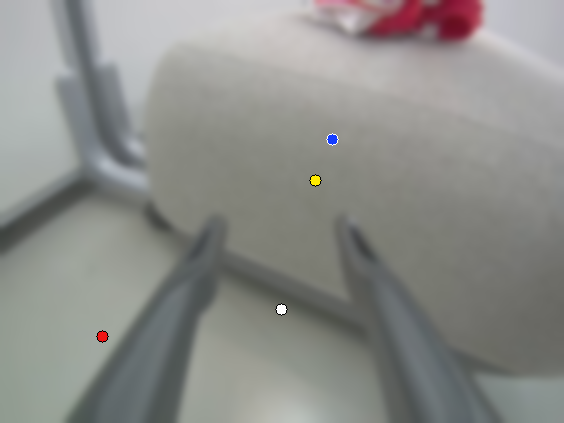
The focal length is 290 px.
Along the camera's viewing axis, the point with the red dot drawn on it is 38 centimeters out.
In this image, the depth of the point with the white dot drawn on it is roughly 44 centimeters.
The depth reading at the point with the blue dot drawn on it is 24 centimeters.
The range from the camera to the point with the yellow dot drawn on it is 26 centimeters.
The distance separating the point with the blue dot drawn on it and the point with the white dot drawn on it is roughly 30 centimeters.
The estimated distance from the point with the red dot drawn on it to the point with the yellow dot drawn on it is 35 centimeters.
